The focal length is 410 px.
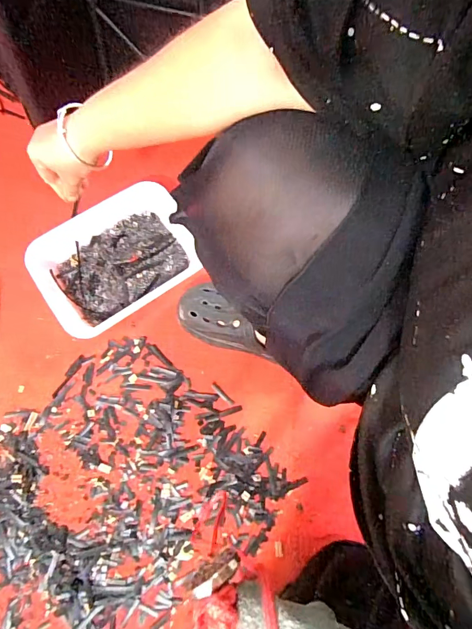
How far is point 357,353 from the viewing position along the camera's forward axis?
13.88 inches

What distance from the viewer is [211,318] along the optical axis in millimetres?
713

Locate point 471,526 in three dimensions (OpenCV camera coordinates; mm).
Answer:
(109, 98, 202)

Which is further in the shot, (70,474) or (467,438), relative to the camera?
(70,474)

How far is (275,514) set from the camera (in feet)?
2.30

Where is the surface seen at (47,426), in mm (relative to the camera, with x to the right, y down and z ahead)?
(-327, 192, 695)

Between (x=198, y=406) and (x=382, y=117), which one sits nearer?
(x=382, y=117)

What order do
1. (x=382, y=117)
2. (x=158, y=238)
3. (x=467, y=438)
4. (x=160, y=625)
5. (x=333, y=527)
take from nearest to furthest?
(x=467, y=438)
(x=382, y=117)
(x=160, y=625)
(x=333, y=527)
(x=158, y=238)

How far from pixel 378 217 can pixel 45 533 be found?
68.3cm

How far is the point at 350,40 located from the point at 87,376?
653 millimetres

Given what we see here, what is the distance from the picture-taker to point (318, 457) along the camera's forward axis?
739mm

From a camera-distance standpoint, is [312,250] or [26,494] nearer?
[312,250]

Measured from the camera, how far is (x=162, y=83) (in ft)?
1.07

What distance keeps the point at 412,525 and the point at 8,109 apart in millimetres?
1058

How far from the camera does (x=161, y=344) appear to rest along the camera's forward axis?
2.501 ft

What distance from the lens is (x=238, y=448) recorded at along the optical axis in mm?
725

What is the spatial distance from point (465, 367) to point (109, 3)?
34.15 inches

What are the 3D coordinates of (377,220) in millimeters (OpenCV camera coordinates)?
(98, -67, 289)

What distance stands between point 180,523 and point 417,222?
60.6 centimetres

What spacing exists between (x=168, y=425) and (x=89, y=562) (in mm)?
237

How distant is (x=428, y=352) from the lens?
0.22 m

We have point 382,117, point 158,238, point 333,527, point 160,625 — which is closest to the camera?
point 382,117

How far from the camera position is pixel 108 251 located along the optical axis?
2.529 feet
